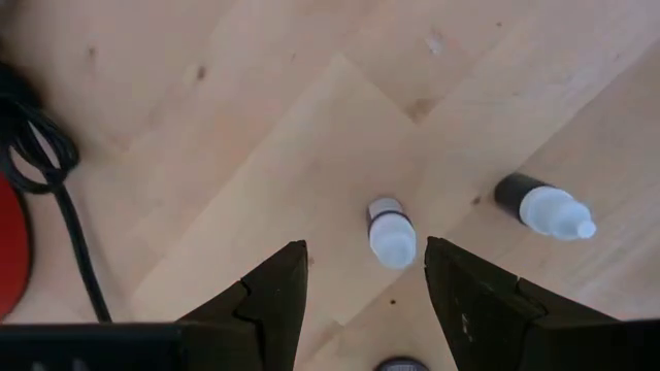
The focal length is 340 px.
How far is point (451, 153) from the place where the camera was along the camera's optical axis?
0.15 meters

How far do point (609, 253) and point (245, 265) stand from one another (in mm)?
178

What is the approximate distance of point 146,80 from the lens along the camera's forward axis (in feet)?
0.50

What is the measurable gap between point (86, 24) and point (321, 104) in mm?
112

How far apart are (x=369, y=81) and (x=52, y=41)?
14.6 centimetres

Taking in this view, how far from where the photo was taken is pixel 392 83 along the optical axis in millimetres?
147

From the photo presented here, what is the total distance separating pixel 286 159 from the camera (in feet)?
0.52

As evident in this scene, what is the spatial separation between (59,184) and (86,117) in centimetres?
3.7

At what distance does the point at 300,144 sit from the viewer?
0.511 feet

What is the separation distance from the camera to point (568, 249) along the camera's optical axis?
159mm

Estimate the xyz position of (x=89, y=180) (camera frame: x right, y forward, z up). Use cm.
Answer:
(-12.3, 16.6, 0.4)

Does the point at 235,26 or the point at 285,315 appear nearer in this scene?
the point at 285,315

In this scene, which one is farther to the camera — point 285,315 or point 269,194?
point 269,194

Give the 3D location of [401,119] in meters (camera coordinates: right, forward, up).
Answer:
(0.031, 0.150, 0.031)

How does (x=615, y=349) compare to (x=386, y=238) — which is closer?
(x=615, y=349)

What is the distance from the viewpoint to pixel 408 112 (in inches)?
5.87

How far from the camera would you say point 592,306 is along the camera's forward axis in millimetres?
165

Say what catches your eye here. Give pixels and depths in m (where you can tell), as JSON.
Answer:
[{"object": "tiny whitish bottle", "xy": [392, 232], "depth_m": 0.127}, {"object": "black cable", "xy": [71, 221]}]
